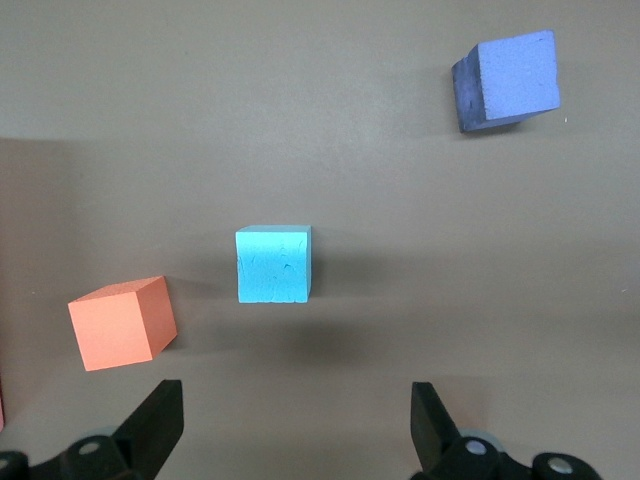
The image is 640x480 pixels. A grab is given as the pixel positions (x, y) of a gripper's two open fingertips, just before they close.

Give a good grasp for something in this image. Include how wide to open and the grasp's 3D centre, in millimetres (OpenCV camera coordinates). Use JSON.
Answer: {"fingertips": [[91, 286], [161, 355]], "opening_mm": 90, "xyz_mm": [-180, 71, 354]}

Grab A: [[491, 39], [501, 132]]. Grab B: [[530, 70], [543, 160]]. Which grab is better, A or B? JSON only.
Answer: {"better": "A", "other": "finger_hits_object"}

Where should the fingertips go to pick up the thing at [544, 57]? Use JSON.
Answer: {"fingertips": [[493, 31], [501, 140]]}

